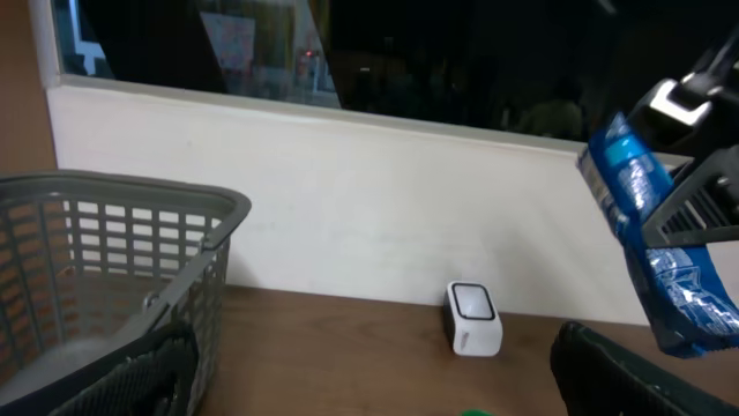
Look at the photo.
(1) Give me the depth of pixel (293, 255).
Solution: about 0.761 meters
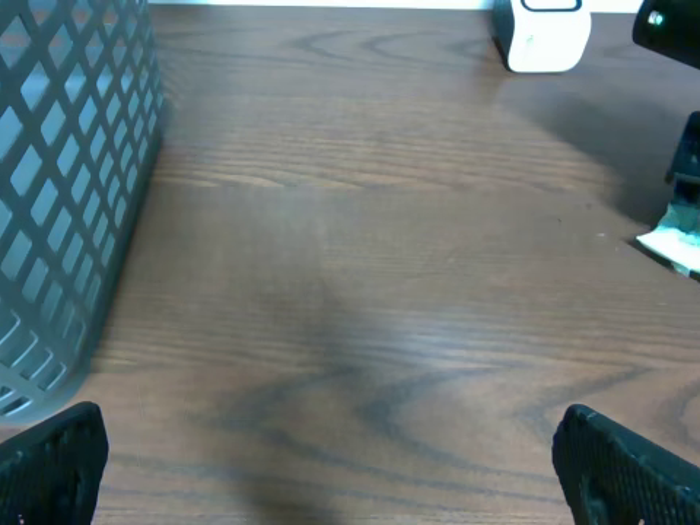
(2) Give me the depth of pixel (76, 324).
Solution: about 0.295 meters
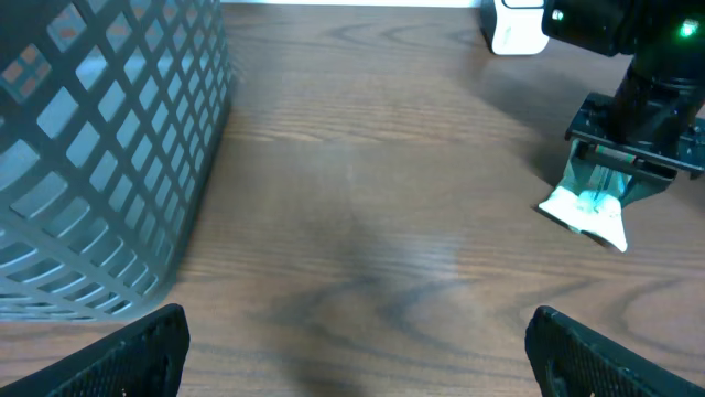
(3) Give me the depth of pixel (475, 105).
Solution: about 0.496 meters
